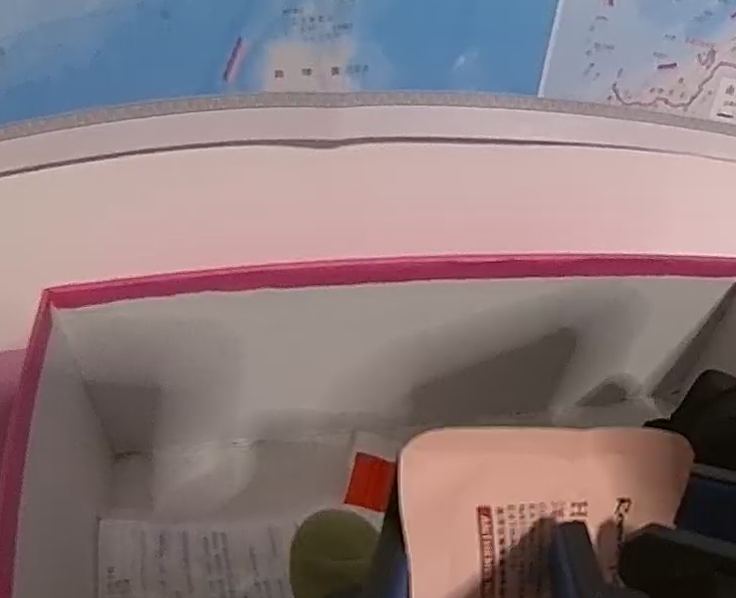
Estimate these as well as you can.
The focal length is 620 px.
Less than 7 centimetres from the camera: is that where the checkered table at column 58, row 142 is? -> I'd need a view that shows the checkered table, and this one doesn't.
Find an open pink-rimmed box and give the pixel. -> column 389, row 266
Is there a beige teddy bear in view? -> no
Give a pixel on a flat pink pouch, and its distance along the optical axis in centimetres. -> column 509, row 482, 12 centimetres
